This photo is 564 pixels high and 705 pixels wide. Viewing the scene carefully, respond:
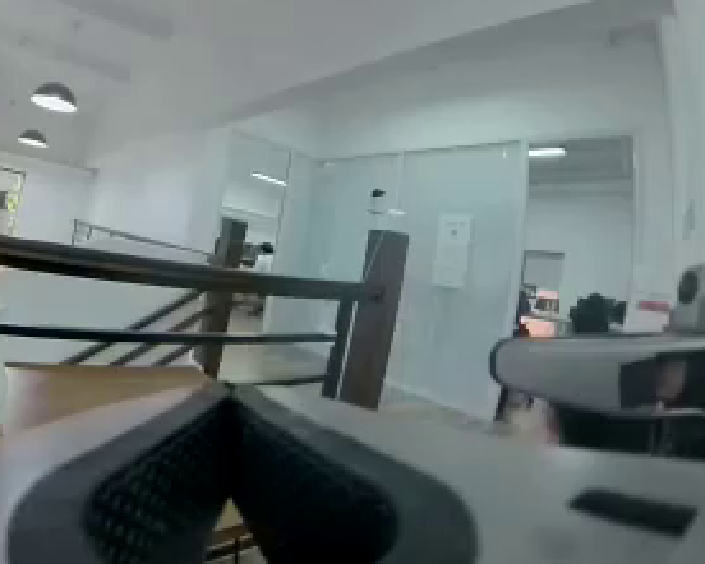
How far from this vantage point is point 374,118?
4247 millimetres

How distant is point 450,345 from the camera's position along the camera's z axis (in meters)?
3.703

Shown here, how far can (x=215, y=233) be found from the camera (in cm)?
382.4

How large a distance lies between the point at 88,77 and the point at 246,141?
2.868 meters

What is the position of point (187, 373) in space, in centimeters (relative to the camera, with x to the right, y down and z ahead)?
(-43.7, 27.1, 101.3)

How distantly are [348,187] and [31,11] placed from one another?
4.429m

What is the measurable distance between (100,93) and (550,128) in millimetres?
5904

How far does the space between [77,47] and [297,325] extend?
4.719 metres

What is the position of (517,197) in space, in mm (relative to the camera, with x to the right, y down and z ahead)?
(1429, -666, 3359)

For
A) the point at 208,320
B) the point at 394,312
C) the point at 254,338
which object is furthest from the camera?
the point at 208,320

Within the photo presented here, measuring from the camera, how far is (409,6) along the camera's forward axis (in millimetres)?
1792

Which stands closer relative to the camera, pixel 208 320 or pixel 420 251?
pixel 208 320

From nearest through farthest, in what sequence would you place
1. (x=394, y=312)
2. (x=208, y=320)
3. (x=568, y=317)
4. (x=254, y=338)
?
(x=254, y=338)
(x=394, y=312)
(x=208, y=320)
(x=568, y=317)

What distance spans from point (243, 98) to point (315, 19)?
0.841m

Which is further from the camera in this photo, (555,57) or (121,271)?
(555,57)

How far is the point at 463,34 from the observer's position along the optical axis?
5.386ft

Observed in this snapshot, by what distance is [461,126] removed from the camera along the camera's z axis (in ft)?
11.937

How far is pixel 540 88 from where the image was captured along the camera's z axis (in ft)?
10.361

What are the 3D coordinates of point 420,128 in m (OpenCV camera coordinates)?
(0.754, -1.532, 3.904)

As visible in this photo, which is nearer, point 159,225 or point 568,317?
point 159,225

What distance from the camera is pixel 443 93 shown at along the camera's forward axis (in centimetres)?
372.7

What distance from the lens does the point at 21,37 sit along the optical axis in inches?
115.82

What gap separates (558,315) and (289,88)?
532.0cm
